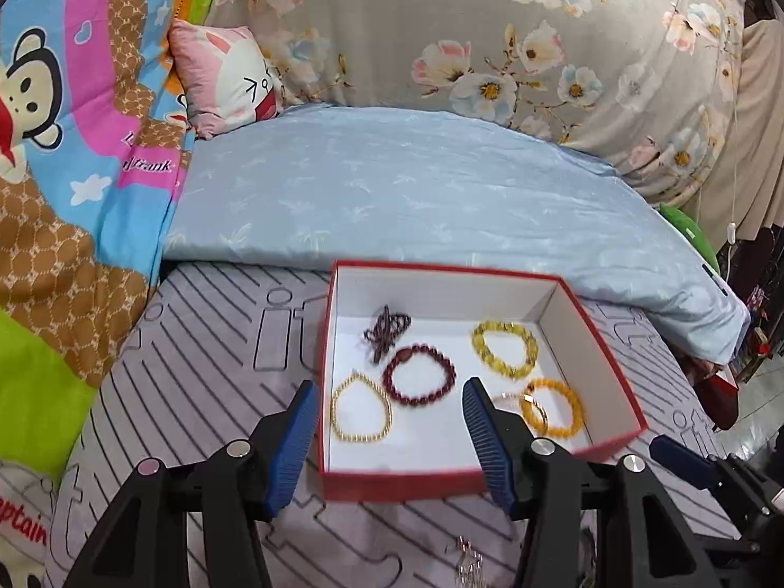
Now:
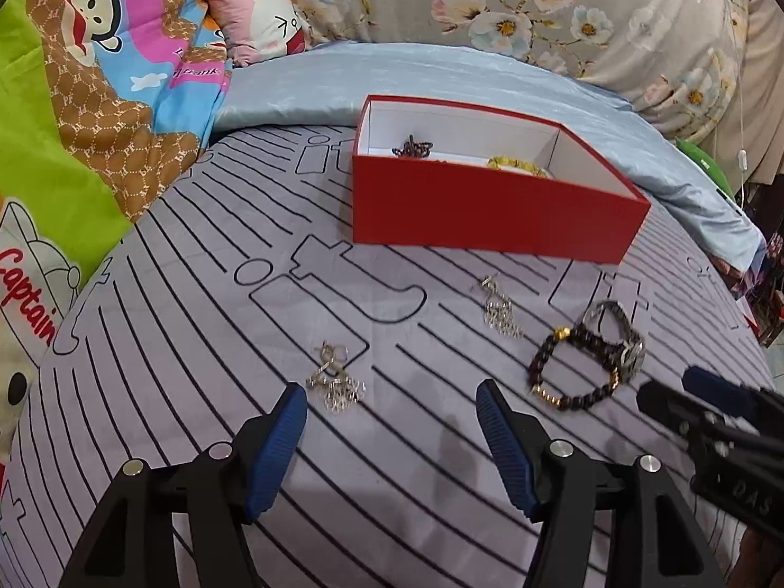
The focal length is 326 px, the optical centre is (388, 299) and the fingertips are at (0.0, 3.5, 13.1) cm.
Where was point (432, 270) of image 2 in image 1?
[408, 533]
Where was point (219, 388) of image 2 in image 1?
out of view
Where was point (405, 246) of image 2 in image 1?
[380, 503]
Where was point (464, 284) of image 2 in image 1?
[438, 545]
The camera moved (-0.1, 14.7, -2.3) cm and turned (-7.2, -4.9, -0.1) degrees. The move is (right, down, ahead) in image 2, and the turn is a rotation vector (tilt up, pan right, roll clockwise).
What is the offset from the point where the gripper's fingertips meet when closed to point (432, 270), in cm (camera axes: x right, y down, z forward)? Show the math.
Match in image 1: (408, 533)
Lens distortion: too large to triangulate
Depth: about 20.9 cm
Right of the camera = (x - centre x) * depth / focal length = (432 - 388) * 20.9 / 326 = 2.8 cm
Down from the camera = (y - centre y) * depth / focal length = (270 - 299) * 20.9 / 326 = -1.9 cm
Offset = (right, down, depth) - fingertips = (2.8, -1.9, 20.9) - (0.0, 3.5, 13.1) = (2.8, -5.4, 7.8) cm
Between the fingers? no
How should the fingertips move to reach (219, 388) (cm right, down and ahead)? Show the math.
Match in image 1: out of view, so can't triangulate
Depth: about 14.3 cm
Right of the camera: about -8.5 cm
Down from the camera: about 4.5 cm
Offset = (right, down, depth) - fingertips = (-8.5, 4.5, 14.3) - (0.0, 3.5, 13.1) = (-8.5, 1.0, 1.2) cm
Between the fingers? no
